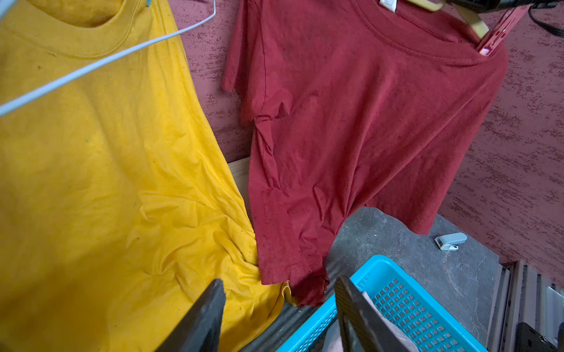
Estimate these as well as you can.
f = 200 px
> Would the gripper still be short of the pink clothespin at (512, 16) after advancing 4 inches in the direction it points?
yes
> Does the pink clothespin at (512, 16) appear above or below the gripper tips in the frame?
above
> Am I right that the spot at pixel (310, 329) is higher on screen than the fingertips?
no
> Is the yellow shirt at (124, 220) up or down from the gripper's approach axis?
down
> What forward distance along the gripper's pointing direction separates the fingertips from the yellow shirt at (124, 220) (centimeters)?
13.5 centimeters
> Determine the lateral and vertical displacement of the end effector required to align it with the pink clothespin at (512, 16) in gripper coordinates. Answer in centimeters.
28.4 centimeters to the right, then 14.1 centimeters up
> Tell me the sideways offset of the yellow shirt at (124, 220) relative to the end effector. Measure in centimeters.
19.5 centimeters to the left
